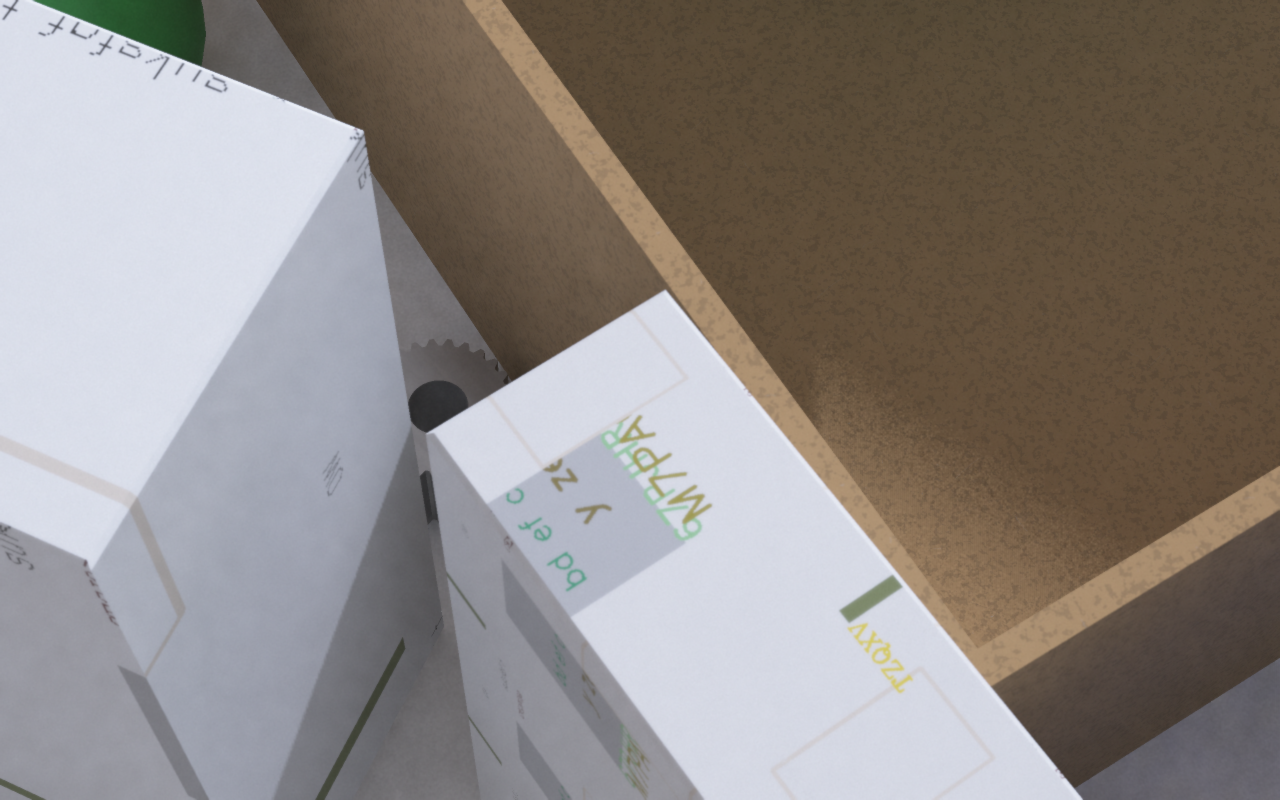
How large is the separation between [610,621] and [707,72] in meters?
0.256

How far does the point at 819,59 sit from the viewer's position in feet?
1.637

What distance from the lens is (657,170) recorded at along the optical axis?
0.484 metres

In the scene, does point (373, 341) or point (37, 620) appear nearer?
point (37, 620)

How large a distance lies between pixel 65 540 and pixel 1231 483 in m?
0.274

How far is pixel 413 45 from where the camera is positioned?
400 mm

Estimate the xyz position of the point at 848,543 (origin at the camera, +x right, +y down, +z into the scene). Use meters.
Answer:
(0.026, 0.018, 0.267)

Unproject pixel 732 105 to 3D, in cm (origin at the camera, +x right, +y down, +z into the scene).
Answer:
(2.1, -6.7, 49.2)

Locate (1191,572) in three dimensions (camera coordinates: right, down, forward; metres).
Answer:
(0.081, 0.025, 0.319)

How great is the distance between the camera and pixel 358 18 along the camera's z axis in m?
0.428

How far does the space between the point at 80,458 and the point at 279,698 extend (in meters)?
0.096

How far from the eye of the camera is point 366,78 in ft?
1.464

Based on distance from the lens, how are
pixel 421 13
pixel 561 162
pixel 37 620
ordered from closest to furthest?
pixel 37 620
pixel 561 162
pixel 421 13

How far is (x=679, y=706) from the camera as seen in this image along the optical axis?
0.844ft

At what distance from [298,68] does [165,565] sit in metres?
0.245

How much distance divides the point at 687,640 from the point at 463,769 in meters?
0.171

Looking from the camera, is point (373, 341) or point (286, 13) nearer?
point (373, 341)

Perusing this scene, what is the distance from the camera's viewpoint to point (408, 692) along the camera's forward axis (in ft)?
1.402

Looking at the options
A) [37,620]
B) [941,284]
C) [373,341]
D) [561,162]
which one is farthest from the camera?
[941,284]

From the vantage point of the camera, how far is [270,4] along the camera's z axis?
1.625 ft

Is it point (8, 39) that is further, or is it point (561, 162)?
point (561, 162)

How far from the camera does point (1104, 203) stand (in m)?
0.482

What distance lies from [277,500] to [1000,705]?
0.354 feet
